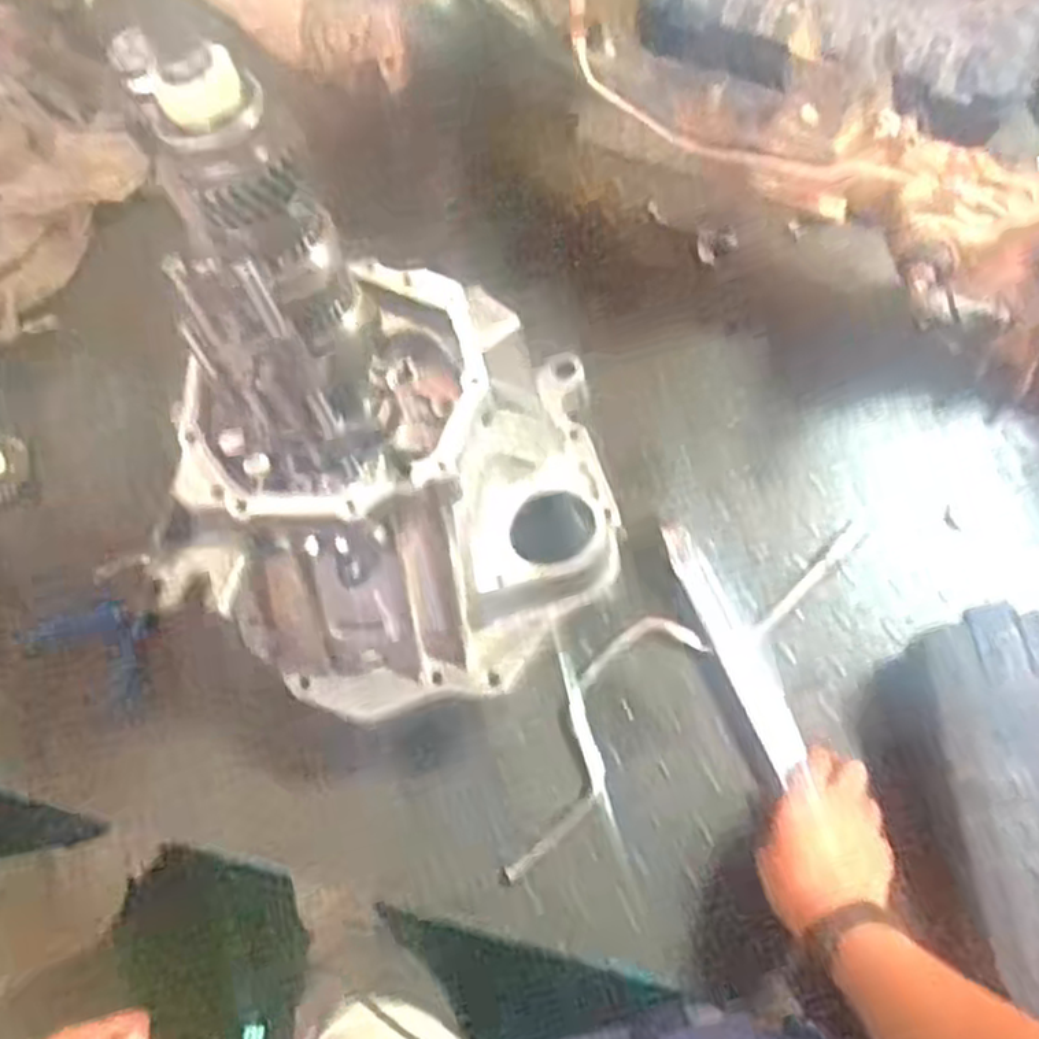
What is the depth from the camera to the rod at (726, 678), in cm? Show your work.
Edge pixels: (857, 525), (505, 883)
Actual size across the view: about 40.6 cm
Size in pixels = sqrt((857 - 505)^2 + (883 - 525)^2) = 502 px
Focal length: about 1000 px
Depth = focal length * actual size / size in pixels = 1000 * 40.6 / 502 = 80.9 cm
